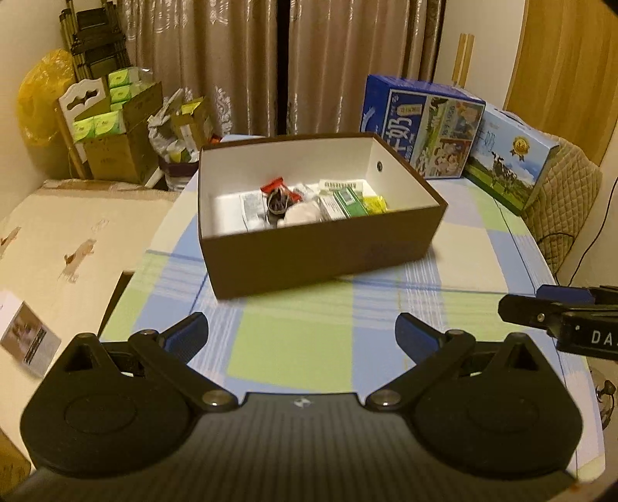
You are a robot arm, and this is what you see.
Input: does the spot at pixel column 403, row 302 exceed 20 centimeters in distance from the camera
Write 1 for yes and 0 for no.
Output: 1
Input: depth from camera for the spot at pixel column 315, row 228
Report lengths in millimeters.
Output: approximately 336 millimeters
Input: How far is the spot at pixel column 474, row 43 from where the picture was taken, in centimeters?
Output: approximately 70.6 centimeters
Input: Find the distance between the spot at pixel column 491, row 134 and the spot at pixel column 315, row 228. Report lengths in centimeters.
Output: approximately 56.2 centimeters
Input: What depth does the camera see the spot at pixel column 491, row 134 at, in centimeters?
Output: approximately 55.9 centimeters
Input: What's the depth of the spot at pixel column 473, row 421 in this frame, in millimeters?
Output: approximately 45 millimeters
